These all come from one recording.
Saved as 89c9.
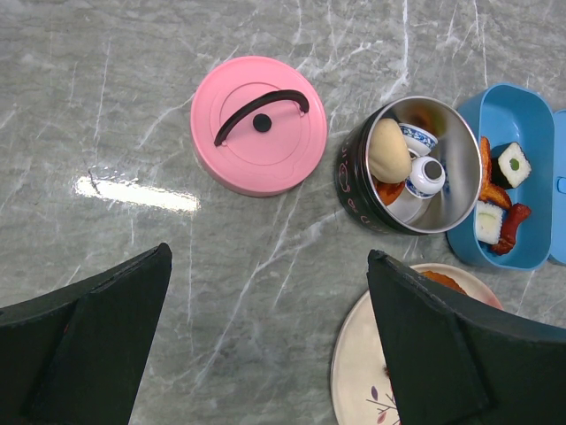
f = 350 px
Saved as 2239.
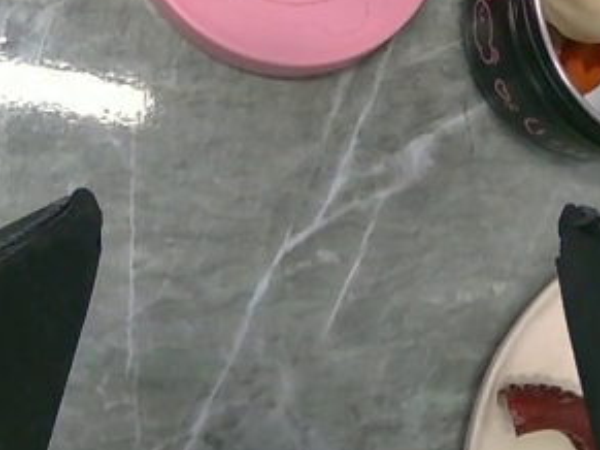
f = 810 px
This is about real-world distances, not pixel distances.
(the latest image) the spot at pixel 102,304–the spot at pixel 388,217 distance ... 112 millimeters
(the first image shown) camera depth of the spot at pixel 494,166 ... 361 millimeters
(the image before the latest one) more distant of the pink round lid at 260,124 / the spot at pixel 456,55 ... the spot at pixel 456,55
